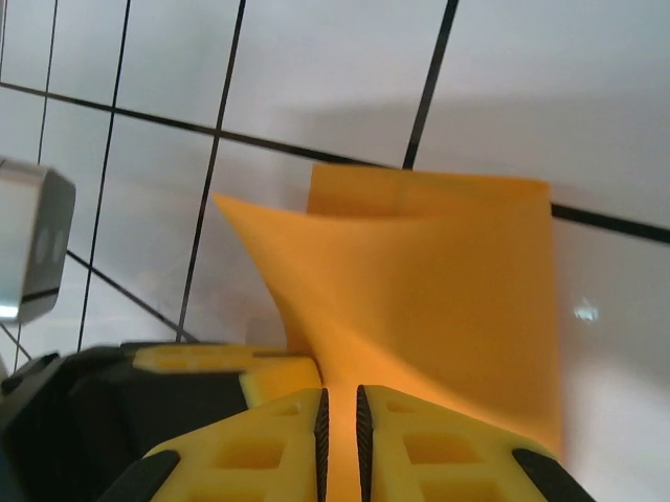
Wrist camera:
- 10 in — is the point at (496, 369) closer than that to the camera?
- Yep
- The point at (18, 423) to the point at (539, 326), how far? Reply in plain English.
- My estimate is 5.2 in.
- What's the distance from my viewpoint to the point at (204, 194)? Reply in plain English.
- 7.8 in.
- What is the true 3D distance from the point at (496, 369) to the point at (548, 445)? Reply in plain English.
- Straight line: 0.9 in.
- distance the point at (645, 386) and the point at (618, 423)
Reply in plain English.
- roughly 0.5 in
